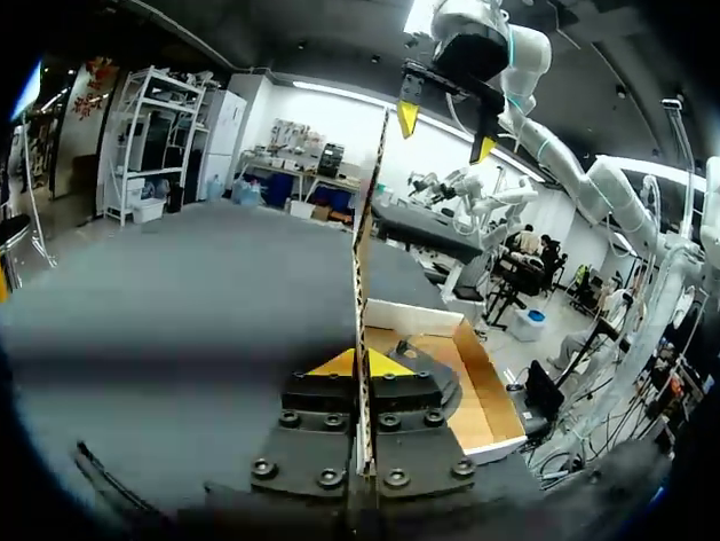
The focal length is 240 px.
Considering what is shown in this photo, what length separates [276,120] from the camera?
4.181 metres

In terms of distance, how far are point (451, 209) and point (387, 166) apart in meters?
1.546

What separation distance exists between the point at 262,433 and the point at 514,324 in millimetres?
2668

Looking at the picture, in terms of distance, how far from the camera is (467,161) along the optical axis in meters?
4.508

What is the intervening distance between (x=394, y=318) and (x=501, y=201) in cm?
138.1

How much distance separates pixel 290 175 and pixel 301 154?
0.647 metres

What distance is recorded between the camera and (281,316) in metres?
0.279

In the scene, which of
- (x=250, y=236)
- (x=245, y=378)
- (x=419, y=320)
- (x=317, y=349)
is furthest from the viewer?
(x=250, y=236)

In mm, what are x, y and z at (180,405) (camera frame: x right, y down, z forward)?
(-139, 106, 127)

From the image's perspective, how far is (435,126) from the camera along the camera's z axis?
13.965 feet

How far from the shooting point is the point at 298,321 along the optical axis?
281mm

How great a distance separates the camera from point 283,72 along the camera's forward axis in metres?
3.457

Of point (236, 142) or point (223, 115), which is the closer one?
point (223, 115)

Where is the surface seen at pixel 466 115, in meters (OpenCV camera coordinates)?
(2.177, -3.166, 3.853)

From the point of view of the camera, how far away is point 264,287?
1.072 ft

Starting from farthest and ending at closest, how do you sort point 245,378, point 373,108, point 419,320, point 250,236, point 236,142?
point 373,108 → point 236,142 → point 250,236 → point 419,320 → point 245,378

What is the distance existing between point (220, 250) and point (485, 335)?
2258 mm

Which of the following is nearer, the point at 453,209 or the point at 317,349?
the point at 317,349

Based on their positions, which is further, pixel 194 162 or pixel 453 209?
pixel 453 209

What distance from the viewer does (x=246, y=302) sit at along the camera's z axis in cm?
28.2

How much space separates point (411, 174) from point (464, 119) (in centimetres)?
170.8

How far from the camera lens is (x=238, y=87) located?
335.5 centimetres

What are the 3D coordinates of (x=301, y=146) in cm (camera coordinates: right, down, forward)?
(-120.8, -254.8, 440.8)
